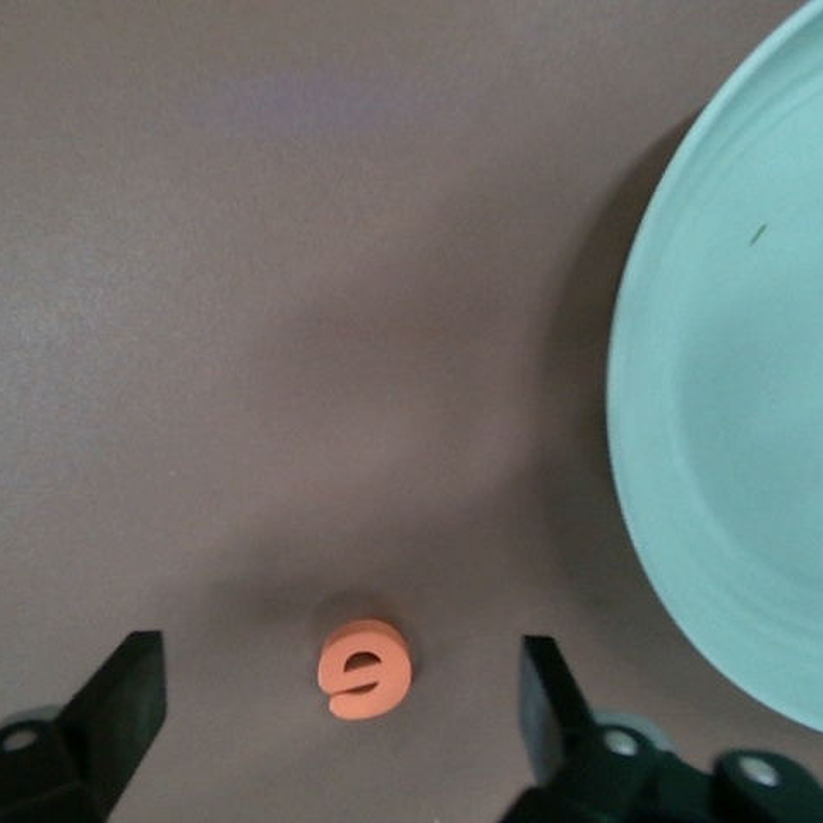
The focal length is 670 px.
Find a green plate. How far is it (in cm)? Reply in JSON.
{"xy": [765, 429], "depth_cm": 17.6}
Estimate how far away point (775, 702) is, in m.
0.166
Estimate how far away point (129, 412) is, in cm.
17.2
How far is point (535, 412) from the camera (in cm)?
17.7
